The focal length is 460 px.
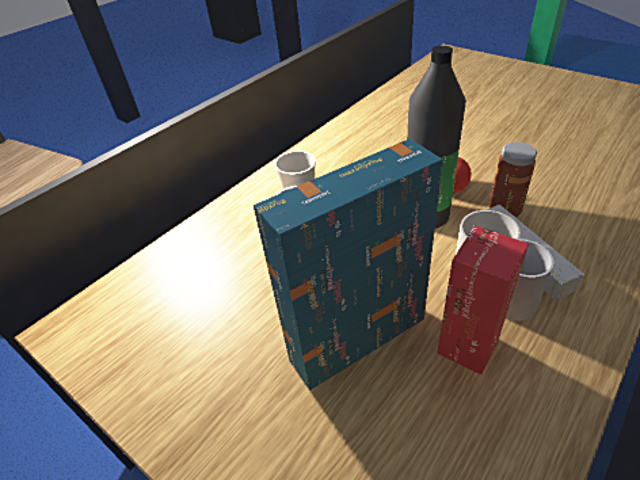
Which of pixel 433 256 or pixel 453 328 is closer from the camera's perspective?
pixel 453 328

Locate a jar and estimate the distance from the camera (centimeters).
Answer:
(513, 176), 77.6 centimeters

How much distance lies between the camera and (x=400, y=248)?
553 mm

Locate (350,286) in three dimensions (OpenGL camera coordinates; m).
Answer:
(0.037, -0.056, -0.540)

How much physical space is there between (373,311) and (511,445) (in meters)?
0.232

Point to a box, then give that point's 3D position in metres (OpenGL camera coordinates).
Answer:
(351, 256), at (0.037, -0.019, -0.510)

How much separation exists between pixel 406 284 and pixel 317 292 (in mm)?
150

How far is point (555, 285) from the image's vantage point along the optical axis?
68.5 cm

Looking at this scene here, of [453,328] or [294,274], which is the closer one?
[294,274]

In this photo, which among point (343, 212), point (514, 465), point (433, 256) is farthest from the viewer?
point (433, 256)

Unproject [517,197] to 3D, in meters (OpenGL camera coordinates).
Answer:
(0.352, 0.075, -0.803)

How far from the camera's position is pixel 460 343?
0.604 metres

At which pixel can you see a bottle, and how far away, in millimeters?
(440, 121), 692 millimeters

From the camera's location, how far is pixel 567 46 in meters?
2.259

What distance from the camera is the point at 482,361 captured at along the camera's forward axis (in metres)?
0.599

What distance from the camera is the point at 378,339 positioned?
65.2 cm

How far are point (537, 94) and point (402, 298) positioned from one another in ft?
2.821

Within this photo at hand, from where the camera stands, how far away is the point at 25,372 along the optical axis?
1543 millimetres

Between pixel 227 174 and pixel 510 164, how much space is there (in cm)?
65.2

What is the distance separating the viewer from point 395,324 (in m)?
0.653
